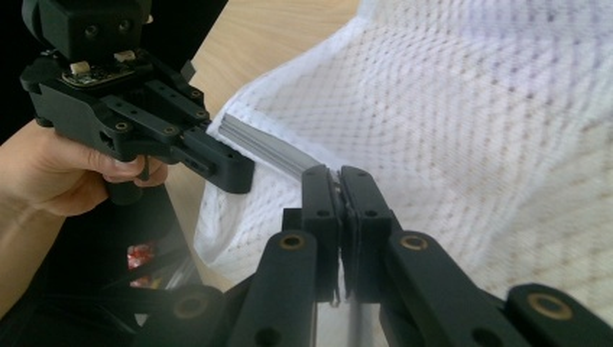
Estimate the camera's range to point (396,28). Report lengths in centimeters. That's 18.1 centimeters.
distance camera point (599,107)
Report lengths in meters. It's 0.106 meters away.
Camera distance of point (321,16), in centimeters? That's 25.5 centimeters.
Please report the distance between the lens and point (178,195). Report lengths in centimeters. 32.0 centimeters.
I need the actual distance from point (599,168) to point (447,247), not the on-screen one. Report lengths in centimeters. Estimated: 5.6 centimeters.
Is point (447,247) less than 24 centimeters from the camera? Yes.
